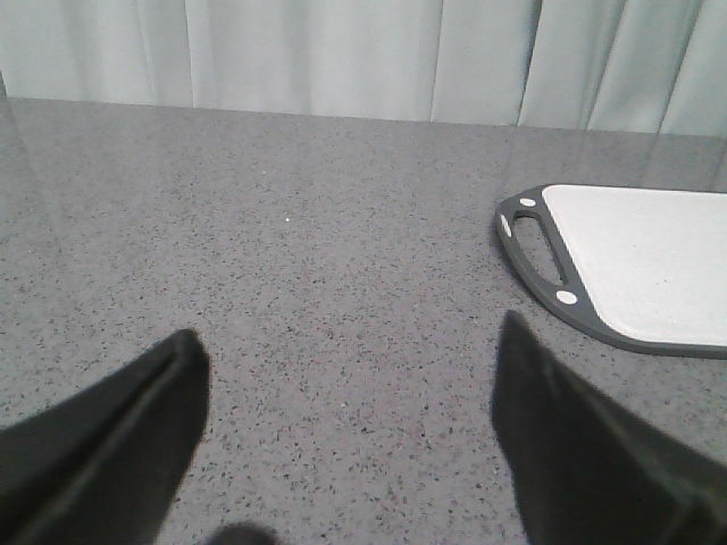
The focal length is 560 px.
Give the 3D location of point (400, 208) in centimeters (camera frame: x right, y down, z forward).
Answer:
(3.5, -3.8, 54.0)

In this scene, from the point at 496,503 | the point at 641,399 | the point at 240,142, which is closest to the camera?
the point at 496,503

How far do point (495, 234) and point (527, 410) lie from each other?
415mm

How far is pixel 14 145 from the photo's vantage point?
62.5cm

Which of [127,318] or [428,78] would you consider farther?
[428,78]

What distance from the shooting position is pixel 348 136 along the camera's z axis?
2.259 feet

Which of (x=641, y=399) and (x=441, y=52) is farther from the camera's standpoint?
(x=441, y=52)

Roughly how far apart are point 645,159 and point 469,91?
0.746 ft

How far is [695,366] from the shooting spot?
37.3 cm

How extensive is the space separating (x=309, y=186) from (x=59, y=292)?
0.822ft

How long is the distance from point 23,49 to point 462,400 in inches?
28.12

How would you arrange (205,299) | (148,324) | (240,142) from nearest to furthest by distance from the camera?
(148,324), (205,299), (240,142)

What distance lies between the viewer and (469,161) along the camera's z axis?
0.641 meters

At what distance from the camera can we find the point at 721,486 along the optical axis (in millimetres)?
67

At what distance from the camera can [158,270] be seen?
1.436ft

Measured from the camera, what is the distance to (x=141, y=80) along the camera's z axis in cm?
73.3

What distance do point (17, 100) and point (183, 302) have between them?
20.76 inches

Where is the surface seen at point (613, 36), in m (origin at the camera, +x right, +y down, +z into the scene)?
(0.304, -0.256, 0.685)

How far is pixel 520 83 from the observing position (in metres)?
0.716

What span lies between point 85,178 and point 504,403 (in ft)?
1.828

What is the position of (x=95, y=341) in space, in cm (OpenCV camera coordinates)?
(-17.7, 6.2, 37.0)

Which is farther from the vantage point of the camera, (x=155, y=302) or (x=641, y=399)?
(x=155, y=302)

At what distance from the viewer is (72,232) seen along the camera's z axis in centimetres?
48.0
